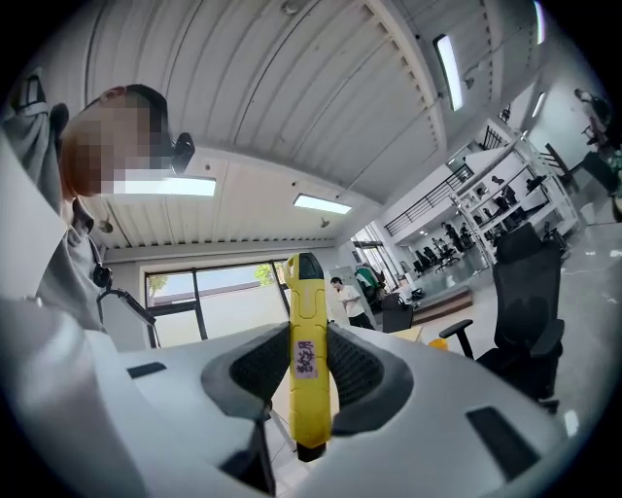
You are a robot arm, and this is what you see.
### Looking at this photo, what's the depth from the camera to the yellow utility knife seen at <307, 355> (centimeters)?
About 9.5 cm.

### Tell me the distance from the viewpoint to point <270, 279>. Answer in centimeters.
Around 335.0 cm.

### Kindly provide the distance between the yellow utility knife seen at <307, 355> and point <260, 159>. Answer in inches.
Roughly 68.1 in.

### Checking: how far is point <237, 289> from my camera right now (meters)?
Around 2.802 m.

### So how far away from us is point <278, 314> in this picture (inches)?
I'd estimate 119.4 in.

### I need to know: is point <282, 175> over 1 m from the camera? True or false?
True.

